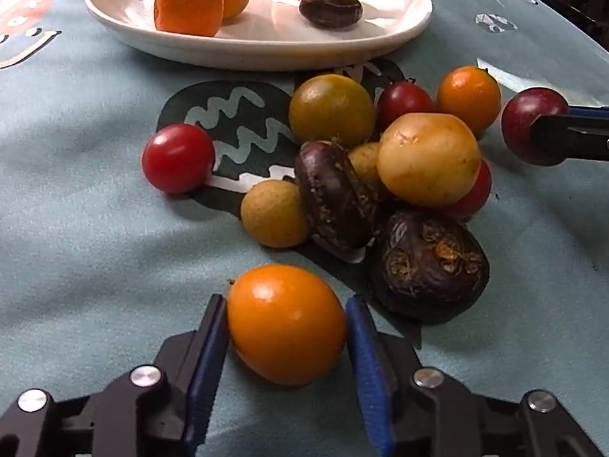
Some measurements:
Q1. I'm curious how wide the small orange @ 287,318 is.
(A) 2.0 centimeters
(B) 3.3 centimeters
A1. B

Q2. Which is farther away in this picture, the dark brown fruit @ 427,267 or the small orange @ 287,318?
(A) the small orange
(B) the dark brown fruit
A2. B

